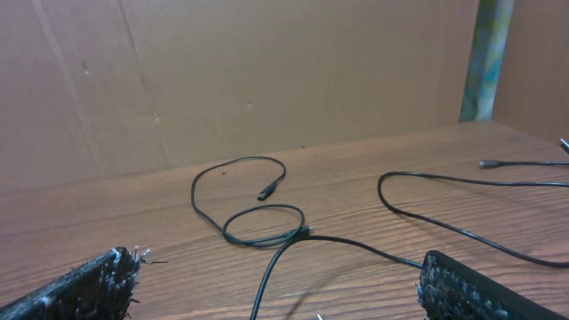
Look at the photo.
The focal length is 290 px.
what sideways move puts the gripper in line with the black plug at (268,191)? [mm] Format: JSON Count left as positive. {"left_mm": 25}
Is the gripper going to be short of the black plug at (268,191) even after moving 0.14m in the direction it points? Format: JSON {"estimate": true}
